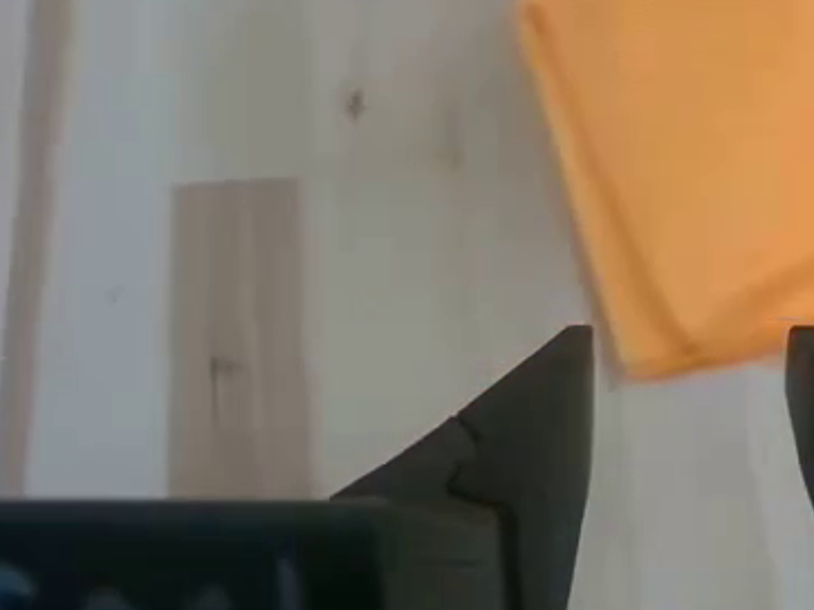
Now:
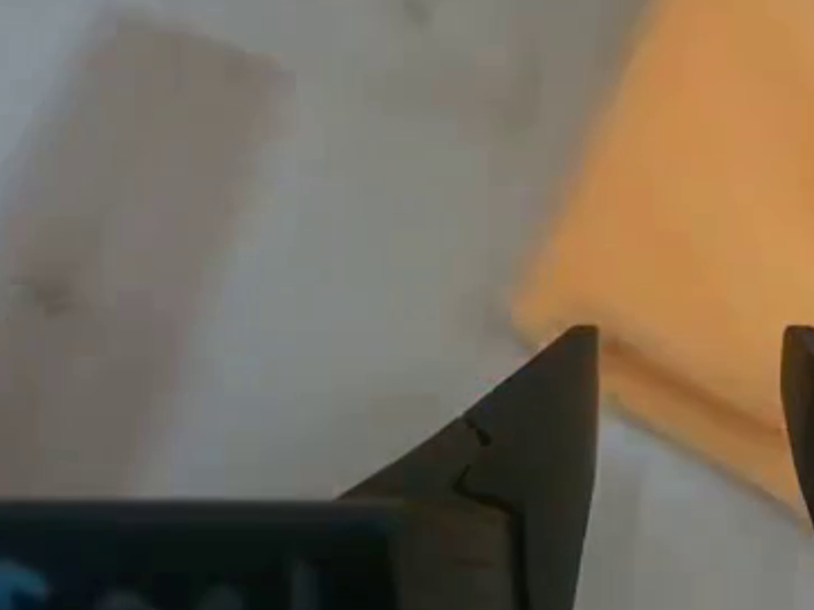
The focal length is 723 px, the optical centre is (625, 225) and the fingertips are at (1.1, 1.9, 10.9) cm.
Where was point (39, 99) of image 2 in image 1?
[164, 257]
